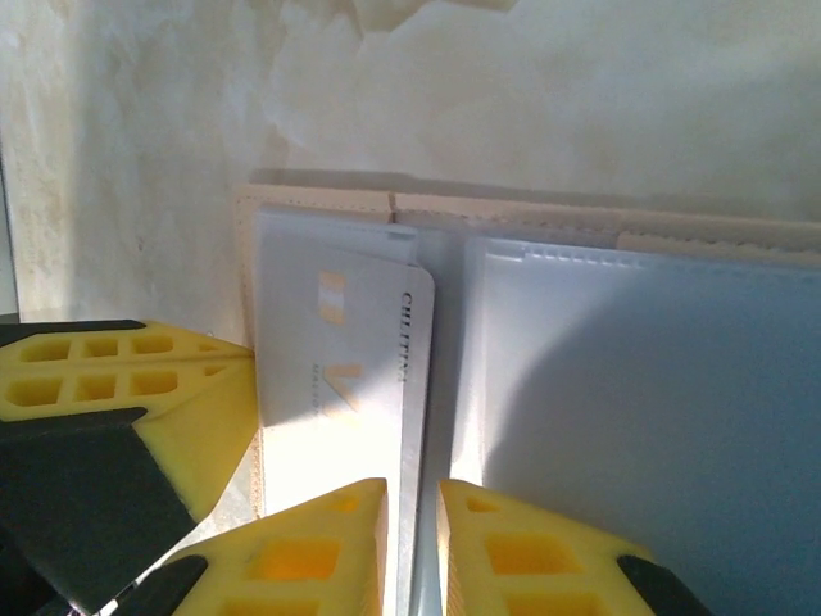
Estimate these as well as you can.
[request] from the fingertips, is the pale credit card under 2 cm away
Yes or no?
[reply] no
